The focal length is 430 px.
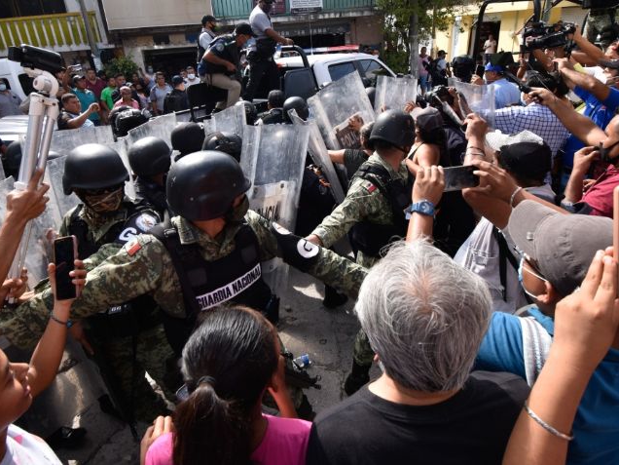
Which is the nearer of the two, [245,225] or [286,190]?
[245,225]

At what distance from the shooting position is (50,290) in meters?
1.73

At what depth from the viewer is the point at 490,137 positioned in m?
2.69

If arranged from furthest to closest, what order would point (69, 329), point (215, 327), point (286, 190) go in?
point (286, 190)
point (69, 329)
point (215, 327)

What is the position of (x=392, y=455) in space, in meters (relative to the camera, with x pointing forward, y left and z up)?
(0.99, -0.19, -0.51)

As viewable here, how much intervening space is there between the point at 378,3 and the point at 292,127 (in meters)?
14.8

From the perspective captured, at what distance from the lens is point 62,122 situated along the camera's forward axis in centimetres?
583

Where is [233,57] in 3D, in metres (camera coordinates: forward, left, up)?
(6.25, 1.12, 2.57)

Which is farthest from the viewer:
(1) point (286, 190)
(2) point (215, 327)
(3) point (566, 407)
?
(1) point (286, 190)

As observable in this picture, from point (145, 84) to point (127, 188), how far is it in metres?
12.1

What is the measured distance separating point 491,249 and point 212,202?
4.41ft

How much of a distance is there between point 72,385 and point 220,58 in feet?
16.2

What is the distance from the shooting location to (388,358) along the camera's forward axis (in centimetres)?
103

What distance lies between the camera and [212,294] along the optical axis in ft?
6.18

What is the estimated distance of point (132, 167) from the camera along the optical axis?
9.61 feet

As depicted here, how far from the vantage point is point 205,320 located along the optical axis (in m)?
1.19

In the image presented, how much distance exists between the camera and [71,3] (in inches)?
688

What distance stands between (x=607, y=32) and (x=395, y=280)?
8.73 metres

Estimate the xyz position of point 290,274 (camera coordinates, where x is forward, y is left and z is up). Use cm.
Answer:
(439, 20, -43)

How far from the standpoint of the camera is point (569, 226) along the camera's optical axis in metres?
1.13

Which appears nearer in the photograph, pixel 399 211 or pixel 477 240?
pixel 477 240

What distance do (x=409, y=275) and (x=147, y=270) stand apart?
45.3 inches

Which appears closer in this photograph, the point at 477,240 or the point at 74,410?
the point at 477,240
